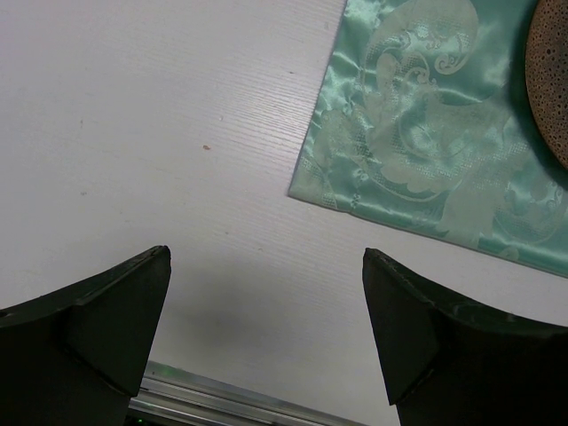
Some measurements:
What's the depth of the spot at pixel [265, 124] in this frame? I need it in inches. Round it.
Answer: 12 inches
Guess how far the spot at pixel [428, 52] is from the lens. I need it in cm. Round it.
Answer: 31 centimetres
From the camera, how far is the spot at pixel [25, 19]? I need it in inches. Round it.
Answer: 12 inches
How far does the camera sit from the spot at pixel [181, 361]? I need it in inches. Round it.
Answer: 13 inches
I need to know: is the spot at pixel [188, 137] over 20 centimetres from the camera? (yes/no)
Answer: Yes
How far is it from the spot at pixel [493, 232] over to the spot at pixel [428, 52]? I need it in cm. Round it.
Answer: 17 centimetres
